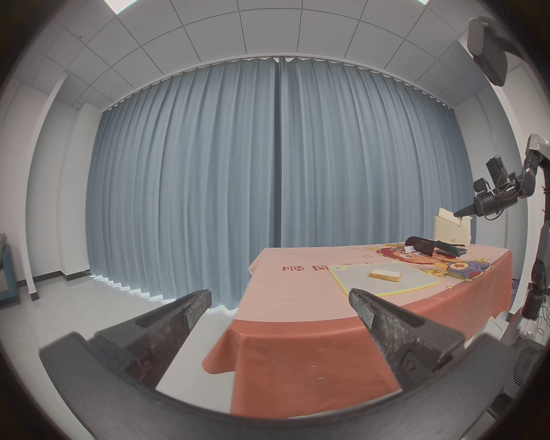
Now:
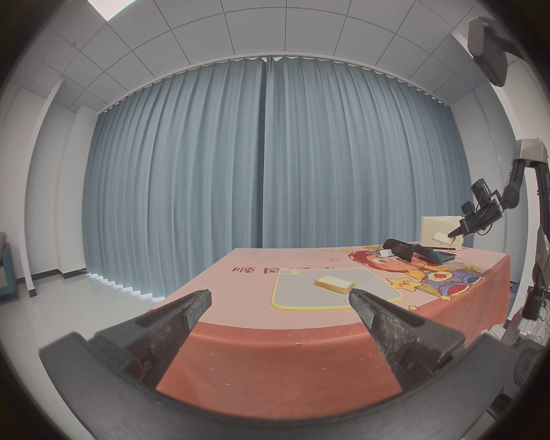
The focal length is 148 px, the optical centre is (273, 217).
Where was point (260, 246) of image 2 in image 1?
[281, 245]
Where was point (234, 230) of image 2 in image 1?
[252, 230]
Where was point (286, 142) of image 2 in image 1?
[303, 143]
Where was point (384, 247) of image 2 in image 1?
[406, 243]
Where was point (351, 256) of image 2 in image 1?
[379, 253]
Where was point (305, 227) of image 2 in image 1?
[321, 226]
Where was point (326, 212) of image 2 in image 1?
[341, 212]
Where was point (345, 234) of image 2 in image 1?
[358, 233]
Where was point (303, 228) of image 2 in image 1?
[319, 228]
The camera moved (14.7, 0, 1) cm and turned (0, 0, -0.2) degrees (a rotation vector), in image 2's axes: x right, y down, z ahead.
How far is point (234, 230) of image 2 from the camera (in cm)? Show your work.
Match in image 1: (252, 230)
Lens distortion: small
With the camera's turn undone = (252, 230) rotated by (0, 0, 0.2) degrees = (252, 230)
Parallax in x = 252 - 234 = 18 px
Pixels from centre = 252 - 273 = -21 px
Depth = (focal length * move right - pixels from centre * move ahead) / parallax = (148 * 14.7 - (-21) * 1) / 18 = (2175.6 - (-21)) / 18 = 2196.6 / 18 = 122.0 cm
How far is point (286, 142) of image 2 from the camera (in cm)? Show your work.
Match in image 1: (303, 143)
Lens distortion: too large to triangulate
Depth by eye ≈ 119.8 cm
